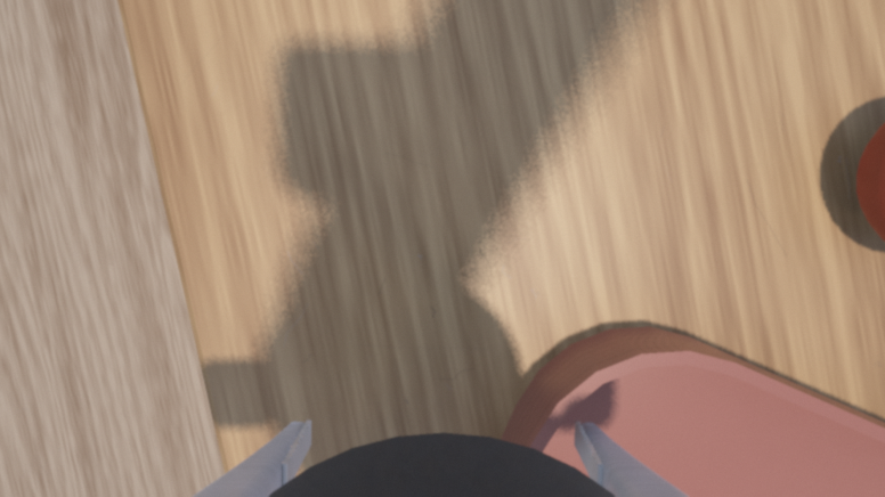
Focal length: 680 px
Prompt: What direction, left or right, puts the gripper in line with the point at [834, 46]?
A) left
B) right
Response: B)

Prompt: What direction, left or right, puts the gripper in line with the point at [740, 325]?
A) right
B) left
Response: A)

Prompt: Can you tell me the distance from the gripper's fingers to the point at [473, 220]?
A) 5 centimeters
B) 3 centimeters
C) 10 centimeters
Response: A)

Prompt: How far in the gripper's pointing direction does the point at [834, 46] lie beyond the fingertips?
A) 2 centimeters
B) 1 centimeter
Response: A)

